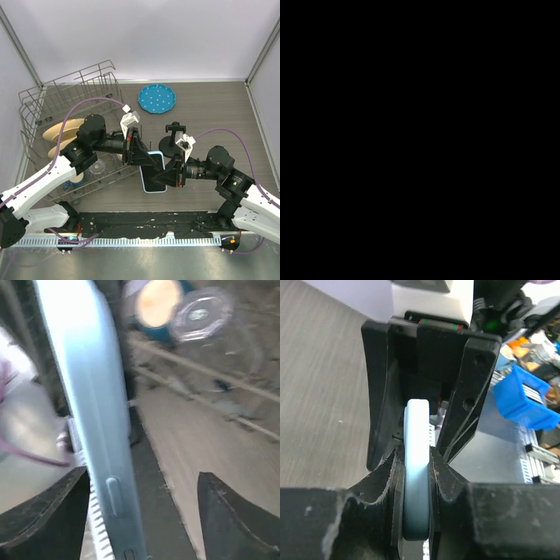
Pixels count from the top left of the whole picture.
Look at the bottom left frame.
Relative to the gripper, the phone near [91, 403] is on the left.
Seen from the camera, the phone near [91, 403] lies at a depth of three inches.
